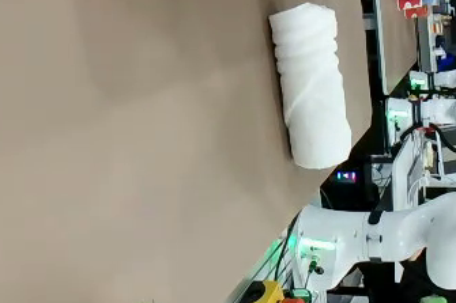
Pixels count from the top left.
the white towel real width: 8.2 cm.
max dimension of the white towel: 20.8 cm.
